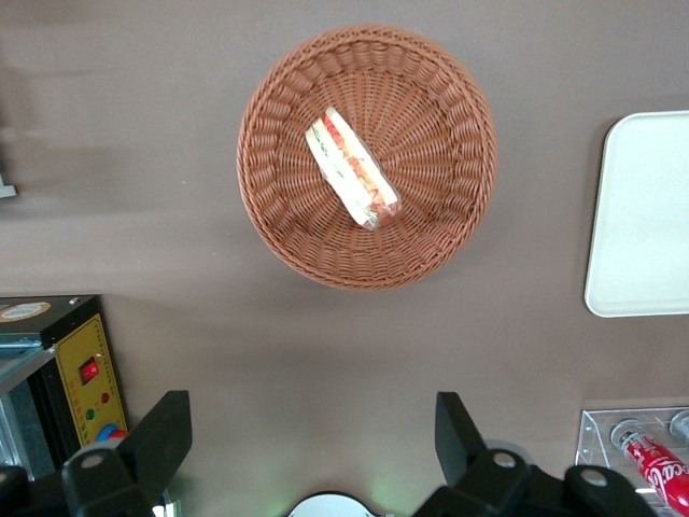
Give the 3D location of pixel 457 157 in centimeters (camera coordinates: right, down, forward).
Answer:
(13.3, -13.0, 50.8)

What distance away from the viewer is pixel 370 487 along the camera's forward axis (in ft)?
2.233

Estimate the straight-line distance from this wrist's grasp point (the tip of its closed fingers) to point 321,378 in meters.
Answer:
0.471

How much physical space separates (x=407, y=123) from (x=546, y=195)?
0.203 metres

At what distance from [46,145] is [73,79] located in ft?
0.300

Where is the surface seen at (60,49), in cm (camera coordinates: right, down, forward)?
(-33.6, -25.2, 48.7)

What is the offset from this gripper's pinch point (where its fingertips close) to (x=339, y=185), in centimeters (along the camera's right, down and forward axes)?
(0.4, -13.4, 27.2)

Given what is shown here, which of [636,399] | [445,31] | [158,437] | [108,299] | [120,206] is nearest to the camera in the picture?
[158,437]

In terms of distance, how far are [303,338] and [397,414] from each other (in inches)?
7.47

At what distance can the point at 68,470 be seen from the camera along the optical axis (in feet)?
0.331

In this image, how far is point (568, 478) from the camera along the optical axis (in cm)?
9.7

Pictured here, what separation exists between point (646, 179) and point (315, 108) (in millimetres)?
423

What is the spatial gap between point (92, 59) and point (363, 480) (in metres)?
0.703

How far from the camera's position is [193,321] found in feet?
1.946

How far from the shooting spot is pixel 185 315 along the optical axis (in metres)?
0.590

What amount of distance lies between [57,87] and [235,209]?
251mm

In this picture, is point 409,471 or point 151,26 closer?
point 151,26

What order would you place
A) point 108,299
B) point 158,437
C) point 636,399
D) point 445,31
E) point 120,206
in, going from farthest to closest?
point 636,399, point 108,299, point 120,206, point 445,31, point 158,437

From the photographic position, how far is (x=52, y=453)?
0.502 meters

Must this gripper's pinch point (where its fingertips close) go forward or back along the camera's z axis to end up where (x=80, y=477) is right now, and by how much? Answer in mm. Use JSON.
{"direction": "back", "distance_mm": 65}

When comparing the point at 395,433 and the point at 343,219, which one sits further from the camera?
the point at 395,433

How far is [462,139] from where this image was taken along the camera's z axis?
493 millimetres

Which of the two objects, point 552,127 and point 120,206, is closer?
point 552,127

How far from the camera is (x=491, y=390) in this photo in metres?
0.622

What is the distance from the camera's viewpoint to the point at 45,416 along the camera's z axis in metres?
0.491

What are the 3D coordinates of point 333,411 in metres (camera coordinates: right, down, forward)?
(-0.022, 0.225, 0.636)

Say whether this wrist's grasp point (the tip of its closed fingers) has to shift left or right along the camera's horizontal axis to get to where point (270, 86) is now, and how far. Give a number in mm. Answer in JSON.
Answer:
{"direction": "left", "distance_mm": 70}
